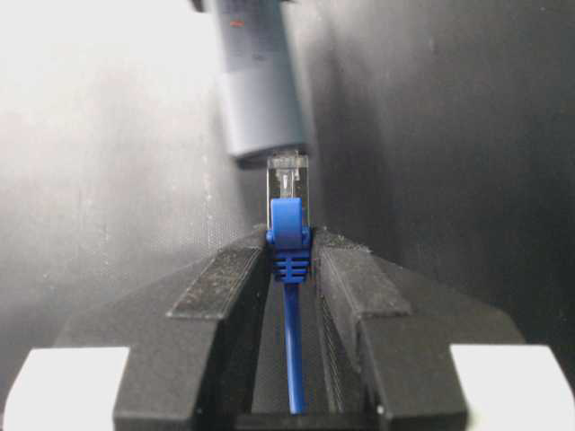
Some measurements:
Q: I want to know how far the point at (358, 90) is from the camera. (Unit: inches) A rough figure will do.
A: 8 inches.
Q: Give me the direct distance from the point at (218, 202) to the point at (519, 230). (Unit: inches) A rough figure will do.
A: 4 inches.
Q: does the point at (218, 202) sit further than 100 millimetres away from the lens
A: Yes.
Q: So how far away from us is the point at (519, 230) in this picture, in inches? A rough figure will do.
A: 7 inches.
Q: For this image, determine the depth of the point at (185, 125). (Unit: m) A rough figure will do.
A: 0.21 metres.
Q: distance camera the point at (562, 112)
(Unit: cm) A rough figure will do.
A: 19 centimetres.
